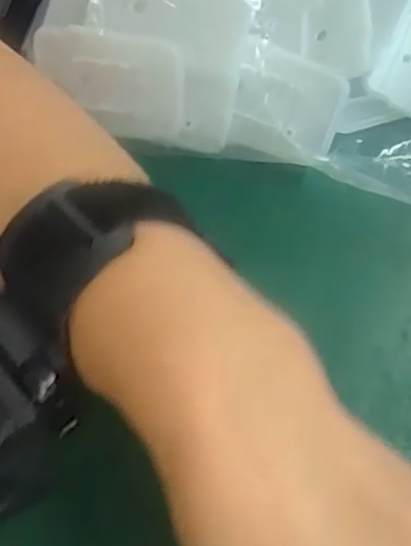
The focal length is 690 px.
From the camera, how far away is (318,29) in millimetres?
286

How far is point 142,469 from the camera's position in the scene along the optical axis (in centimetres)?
25.0

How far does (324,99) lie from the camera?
0.889 ft

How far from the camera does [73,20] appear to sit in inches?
10.93

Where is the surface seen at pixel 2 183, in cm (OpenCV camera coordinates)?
(-6.9, -3.1, 23.9)

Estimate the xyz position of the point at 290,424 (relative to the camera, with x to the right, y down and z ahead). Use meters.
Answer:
(0.021, 0.035, 0.172)

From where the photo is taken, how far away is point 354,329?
0.914 ft

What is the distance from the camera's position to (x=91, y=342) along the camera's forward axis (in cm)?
18.8

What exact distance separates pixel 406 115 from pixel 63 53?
0.493ft

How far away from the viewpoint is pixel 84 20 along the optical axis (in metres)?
0.27

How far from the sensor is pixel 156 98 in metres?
0.27

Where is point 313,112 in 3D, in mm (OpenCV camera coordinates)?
(44, -66, 273)

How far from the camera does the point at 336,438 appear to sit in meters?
0.18
